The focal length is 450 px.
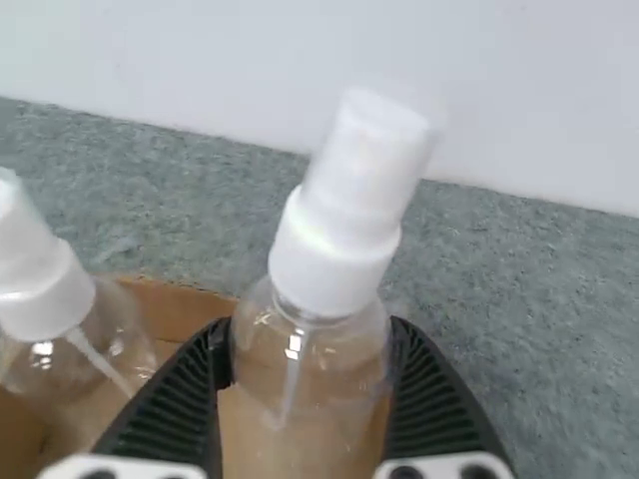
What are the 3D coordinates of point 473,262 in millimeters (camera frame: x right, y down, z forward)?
(115, 18, 355)

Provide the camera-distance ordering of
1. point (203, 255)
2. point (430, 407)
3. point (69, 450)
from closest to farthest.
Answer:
point (430, 407), point (69, 450), point (203, 255)

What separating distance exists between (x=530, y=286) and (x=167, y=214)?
28.7cm

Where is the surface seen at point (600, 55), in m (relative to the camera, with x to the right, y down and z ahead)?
(0.194, -0.132, 0.321)

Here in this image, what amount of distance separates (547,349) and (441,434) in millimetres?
268

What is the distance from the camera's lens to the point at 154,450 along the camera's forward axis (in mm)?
81

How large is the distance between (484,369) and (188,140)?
0.987ft

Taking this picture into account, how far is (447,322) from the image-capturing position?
1.051 ft

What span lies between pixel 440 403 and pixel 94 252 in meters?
0.304

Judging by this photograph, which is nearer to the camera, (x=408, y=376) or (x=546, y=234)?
(x=408, y=376)

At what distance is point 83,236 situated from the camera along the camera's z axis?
0.334 m

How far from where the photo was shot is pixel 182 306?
0.915 ft

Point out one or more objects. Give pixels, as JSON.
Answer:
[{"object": "white wall", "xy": [201, 51]}]

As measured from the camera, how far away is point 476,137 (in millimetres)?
387

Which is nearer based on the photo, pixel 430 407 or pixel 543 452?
pixel 430 407

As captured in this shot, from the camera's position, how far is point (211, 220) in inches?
13.72

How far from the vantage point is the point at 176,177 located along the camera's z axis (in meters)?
0.369

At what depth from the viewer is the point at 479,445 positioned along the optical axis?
8.1 cm
